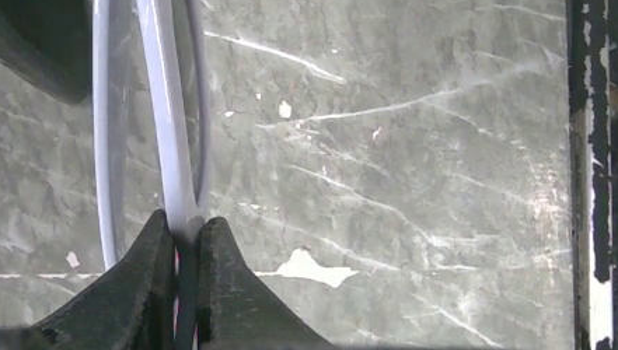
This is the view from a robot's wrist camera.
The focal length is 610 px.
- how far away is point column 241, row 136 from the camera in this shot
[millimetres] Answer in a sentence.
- Seen from the camera, point column 241, row 136 lies at a depth of 311 millimetres.
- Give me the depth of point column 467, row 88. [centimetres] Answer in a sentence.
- Point column 467, row 88 appears at a camera distance of 30.4 centimetres.
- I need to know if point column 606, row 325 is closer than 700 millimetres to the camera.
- yes
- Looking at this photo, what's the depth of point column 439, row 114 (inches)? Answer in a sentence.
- Point column 439, row 114 appears at a camera distance of 12.1 inches.
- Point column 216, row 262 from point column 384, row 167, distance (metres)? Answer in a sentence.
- Between point column 216, row 262 and point column 384, row 167, the distance is 0.212 metres.
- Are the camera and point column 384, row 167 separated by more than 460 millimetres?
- no
